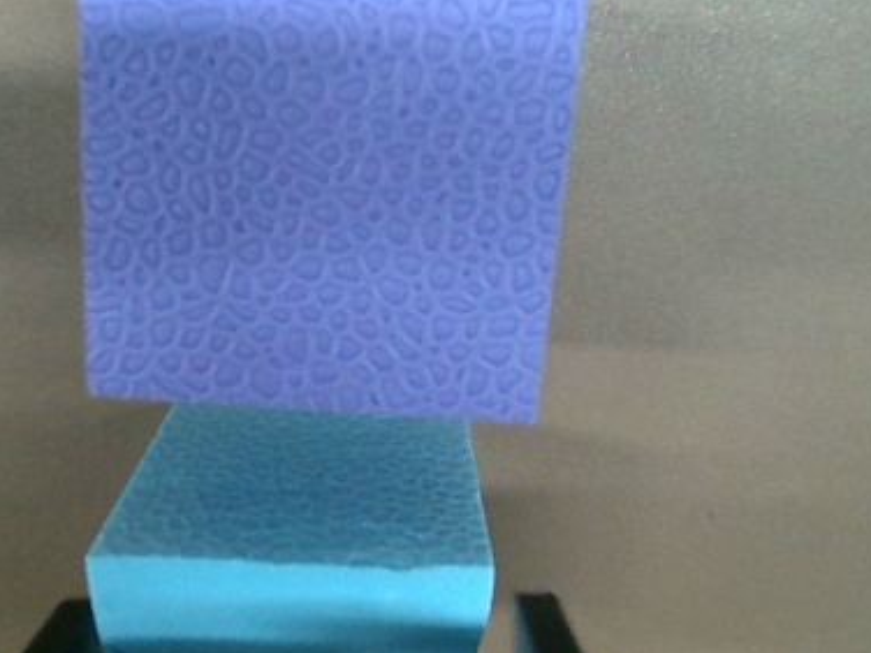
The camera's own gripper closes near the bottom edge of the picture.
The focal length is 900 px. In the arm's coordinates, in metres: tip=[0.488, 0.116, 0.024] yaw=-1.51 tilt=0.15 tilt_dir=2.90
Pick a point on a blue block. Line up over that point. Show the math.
Blue block: at (297, 649)
Spot straight below the gripper: (312, 642)
Gap right in the image ≈ 0.003 m
Gap up in the image ≈ 0.027 m
Image right, in the arm's axes = (cos(yaw), sin(yaw)) = (cos(-1.51), sin(-1.51)) = (0.061, -0.998)
Image up, in the arm's axes = (-sin(yaw), cos(yaw)) = (0.998, 0.061)
Move = gap right * image right + gap up * image up = 0.003 * (0.061, -0.998) + 0.027 * (0.998, 0.061) = (0.027, -0.001) m
Target = tip + move = (0.488, 0.116) + (0.027, -0.001) = (0.515, 0.115) m
Distance to move = sqrt(0.027^2 + (-0.001)^2) = 0.027 m
Lined up before moving (within 0.02 m)? 0.027 >= 0.02, so no
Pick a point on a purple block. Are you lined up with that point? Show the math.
Purple block: at (327, 170)
Spot straight below the gripper: (312, 642)
Gap right in the image ≈ 0.008 m
Gap up in the image ≈ 0.090 m
Image right, in the arm's axes = (cos(yaw), sin(yaw)) = (cos(-1.51), sin(-1.51)) = (0.061, -0.998)
Image up, in the arm's axes = (-sin(yaw), cos(yaw)) = (0.998, 0.061)
Move = gap right * image right + gap up * image up = 0.008 * (0.061, -0.998) + 0.090 * (0.998, 0.061) = (0.090, -0.002) m
Target = tip + move = (0.488, 0.116) + (0.090, -0.002) = (0.578, 0.114) m
Distance to move = sqrt(0.090^2 + (-0.002)^2) = 0.090 m
Lined up (within 0.02 m)? 0.090 >= 0.02, so no
